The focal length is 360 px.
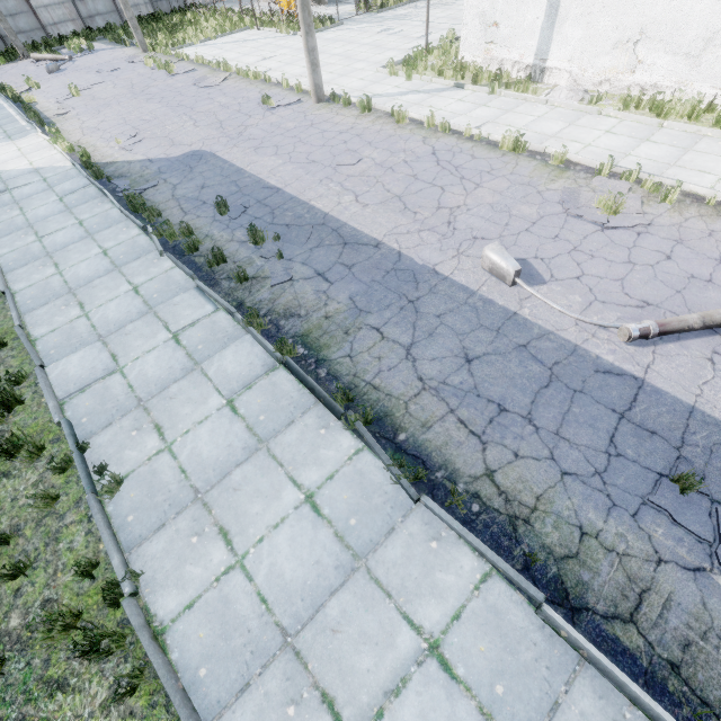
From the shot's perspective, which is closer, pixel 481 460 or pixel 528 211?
pixel 481 460

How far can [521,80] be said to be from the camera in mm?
12555

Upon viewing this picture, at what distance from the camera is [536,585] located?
3.73 meters

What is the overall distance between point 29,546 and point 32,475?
3.44ft

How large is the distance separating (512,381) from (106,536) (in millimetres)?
5629

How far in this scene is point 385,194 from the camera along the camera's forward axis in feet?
29.3

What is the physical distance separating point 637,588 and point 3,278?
40.7 feet

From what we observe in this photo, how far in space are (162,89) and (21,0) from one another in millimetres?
22199

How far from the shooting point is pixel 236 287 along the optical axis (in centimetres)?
721

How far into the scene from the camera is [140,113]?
14859 mm

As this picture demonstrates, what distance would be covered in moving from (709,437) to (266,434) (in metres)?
5.72

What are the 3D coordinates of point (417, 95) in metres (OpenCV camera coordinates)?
(2.07, -9.64, 13.09)

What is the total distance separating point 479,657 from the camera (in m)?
3.43

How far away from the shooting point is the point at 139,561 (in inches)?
167

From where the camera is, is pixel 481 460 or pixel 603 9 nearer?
pixel 481 460

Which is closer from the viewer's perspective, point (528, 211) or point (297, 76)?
point (528, 211)

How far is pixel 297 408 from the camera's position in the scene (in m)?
5.33

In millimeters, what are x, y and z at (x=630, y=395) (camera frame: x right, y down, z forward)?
(3704, 487, 4949)

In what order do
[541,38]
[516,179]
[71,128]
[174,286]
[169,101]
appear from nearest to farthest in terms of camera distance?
1. [174,286]
2. [516,179]
3. [541,38]
4. [71,128]
5. [169,101]

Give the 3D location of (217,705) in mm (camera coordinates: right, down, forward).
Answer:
(-1340, 3246, 3389)

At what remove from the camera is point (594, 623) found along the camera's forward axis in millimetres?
3500

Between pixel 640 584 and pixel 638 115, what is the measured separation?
12107 mm

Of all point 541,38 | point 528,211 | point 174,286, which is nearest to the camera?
point 174,286
